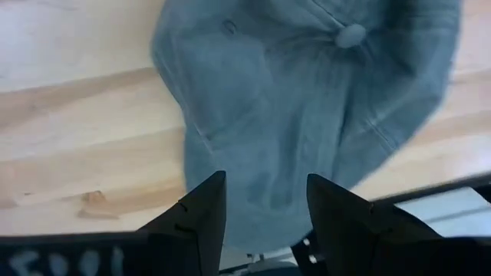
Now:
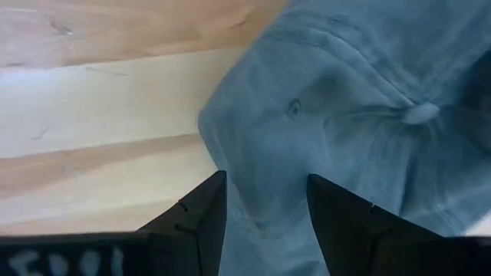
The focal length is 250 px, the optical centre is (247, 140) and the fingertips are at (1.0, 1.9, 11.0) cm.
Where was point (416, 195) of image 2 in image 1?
[354, 116]
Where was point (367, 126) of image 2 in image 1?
[308, 53]
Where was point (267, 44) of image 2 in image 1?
out of view
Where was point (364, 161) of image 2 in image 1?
[309, 88]
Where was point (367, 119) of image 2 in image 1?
[307, 46]
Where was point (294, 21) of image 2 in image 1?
out of view
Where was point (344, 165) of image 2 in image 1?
[290, 92]
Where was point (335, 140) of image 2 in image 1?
[280, 68]
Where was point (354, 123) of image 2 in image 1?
[296, 51]
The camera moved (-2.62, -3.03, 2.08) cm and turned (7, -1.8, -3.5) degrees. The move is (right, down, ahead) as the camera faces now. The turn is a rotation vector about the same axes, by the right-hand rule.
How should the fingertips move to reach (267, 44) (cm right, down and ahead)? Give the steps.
In image 1: out of view, so can't triangulate
Depth by eye ~ 10.9 cm
Right of the camera = (x - centre x) * depth / focal length = (267 - 247) * 10.9 / 250 = 0.9 cm
Down from the camera = (y - centre y) * depth / focal length = (44 - 140) * 10.9 / 250 = -4.2 cm
Offset = (right, down, depth) - fingertips = (0.9, -4.2, 10.9) - (1.0, 1.9, 11.0) = (-0.1, -6.1, -0.1) cm
Would closing now pinch that exact spot? no
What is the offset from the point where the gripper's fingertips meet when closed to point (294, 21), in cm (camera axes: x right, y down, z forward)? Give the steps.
In image 1: out of view, so can't triangulate
Depth by eye ~ 10.7 cm
Right of the camera = (x - centre x) * depth / focal length = (294 - 247) * 10.7 / 250 = 2.0 cm
Down from the camera = (y - centre y) * depth / focal length = (21 - 140) * 10.7 / 250 = -5.1 cm
Offset = (right, down, depth) - fingertips = (2.0, -5.1, 10.7) - (1.0, 1.9, 11.0) = (1.0, -7.0, -0.3) cm
Would closing now pinch that exact spot? no
